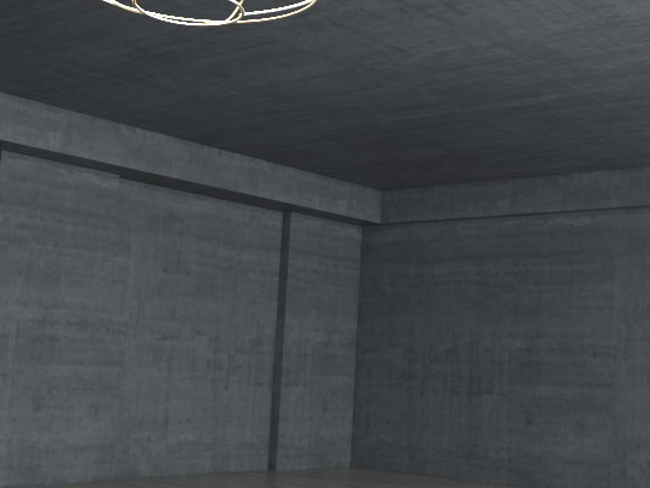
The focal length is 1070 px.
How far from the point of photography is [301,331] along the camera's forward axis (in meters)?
16.1

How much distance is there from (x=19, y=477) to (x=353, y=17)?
23.0ft

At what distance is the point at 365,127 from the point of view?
1259cm

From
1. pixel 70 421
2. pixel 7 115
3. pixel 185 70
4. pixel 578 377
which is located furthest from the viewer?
pixel 578 377

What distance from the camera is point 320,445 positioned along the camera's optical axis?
53.6ft

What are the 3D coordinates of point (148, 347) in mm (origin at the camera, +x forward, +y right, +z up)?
(14243, -2302, -1358)

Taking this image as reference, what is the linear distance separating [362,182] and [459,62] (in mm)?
6509

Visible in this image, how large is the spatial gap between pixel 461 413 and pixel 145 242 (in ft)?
17.0

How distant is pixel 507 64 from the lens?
9.75m

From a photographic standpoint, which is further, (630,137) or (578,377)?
(578,377)

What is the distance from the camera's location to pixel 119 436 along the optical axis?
1384 cm

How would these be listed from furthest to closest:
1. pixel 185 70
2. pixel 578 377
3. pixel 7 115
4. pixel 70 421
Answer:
1. pixel 578 377
2. pixel 70 421
3. pixel 7 115
4. pixel 185 70

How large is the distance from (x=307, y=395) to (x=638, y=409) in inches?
197

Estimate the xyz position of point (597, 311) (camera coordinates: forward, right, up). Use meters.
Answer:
(14.24, 3.69, -0.91)

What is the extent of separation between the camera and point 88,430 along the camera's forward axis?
1330 centimetres

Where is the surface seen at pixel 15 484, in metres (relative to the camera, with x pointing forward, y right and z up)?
(12.54, -3.53, -2.75)

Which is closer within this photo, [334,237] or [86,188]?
[86,188]

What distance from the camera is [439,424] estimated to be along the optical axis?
15.8 meters

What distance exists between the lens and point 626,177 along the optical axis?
14.0m

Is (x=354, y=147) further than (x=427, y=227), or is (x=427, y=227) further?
(x=427, y=227)

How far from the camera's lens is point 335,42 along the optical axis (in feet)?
31.0

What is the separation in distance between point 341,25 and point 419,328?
26.3ft

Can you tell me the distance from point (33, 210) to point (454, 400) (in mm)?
6591
